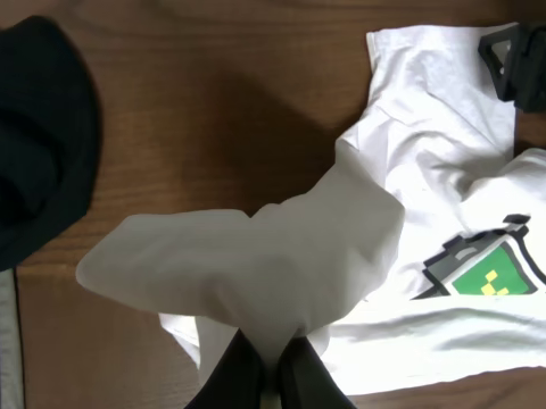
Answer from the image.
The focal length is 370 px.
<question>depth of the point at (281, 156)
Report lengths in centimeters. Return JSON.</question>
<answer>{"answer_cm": 35.5}</answer>
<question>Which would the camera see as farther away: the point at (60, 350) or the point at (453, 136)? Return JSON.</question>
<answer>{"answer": "point at (453, 136)"}</answer>
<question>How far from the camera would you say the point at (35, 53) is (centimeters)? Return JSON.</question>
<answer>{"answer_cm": 33.3}</answer>
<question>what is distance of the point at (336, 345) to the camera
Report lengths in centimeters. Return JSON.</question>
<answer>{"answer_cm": 33.3}</answer>
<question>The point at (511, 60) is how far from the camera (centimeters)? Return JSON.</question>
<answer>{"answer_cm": 31.4}</answer>
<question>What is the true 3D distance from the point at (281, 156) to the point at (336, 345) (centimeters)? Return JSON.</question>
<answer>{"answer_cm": 18.2}</answer>
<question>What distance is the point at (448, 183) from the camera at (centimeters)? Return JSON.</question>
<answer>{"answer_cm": 35.5}</answer>
